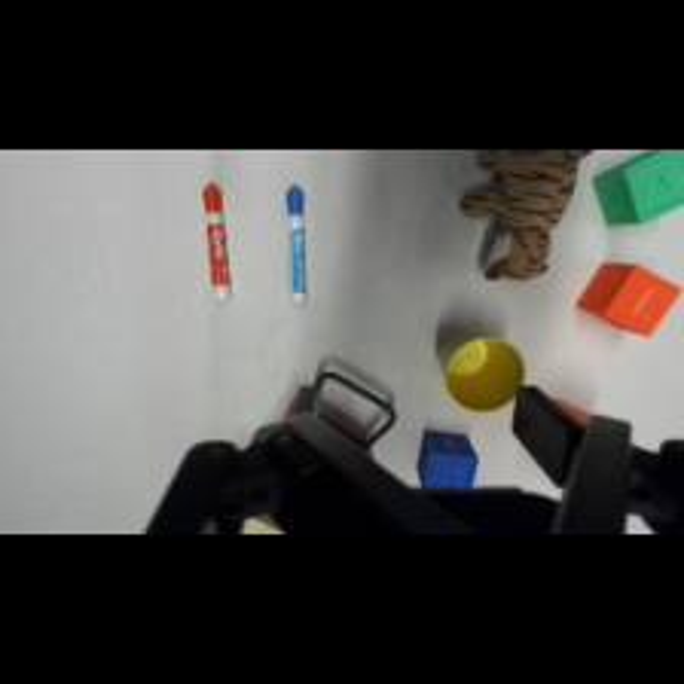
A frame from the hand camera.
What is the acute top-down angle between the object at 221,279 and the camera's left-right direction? 89°
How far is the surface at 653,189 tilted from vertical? 88°
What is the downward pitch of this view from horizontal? 76°
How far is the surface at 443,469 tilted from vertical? 87°
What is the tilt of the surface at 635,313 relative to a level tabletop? 3°
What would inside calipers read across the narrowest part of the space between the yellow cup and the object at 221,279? 10 inches
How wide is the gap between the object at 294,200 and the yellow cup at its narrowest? 6 inches
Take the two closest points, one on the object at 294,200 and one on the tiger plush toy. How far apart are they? 7 inches
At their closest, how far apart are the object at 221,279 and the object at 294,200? 3 inches
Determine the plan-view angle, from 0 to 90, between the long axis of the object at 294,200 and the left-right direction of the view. 89°
